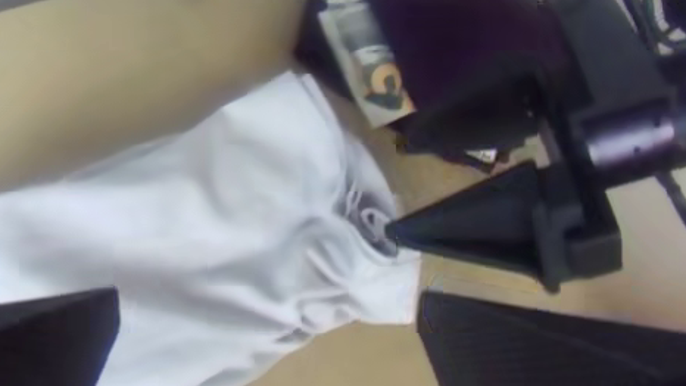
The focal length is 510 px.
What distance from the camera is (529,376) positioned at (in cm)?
7.3

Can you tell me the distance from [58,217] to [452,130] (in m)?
0.23

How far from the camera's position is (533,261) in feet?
0.71

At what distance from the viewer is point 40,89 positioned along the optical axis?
320 millimetres

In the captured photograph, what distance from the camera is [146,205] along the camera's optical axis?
0.28 m

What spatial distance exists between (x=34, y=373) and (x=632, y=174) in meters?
0.25

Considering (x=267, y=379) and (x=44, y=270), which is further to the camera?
(x=267, y=379)

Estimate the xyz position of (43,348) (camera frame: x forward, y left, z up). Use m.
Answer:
(0.069, 0.047, -0.026)

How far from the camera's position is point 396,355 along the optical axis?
0.41 meters

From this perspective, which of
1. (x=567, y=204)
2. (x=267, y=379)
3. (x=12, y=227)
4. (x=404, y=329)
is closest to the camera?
(x=567, y=204)

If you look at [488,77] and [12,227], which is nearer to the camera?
[12,227]

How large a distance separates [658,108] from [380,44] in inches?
12.01

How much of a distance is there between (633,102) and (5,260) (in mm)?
314

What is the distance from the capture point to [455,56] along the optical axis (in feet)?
1.44

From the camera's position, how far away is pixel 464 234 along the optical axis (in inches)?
8.84

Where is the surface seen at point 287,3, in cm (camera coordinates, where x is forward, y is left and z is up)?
(53.4, 5.7, 21.0)

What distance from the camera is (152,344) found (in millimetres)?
256

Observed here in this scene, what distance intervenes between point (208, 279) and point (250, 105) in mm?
126

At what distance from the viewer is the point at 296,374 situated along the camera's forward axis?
0.35 m

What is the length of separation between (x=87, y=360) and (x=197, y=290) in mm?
204

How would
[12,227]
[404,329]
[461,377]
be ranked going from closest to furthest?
[461,377]
[12,227]
[404,329]

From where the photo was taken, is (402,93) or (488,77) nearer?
(488,77)

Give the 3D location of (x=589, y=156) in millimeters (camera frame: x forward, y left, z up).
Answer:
(214, -114, 15)
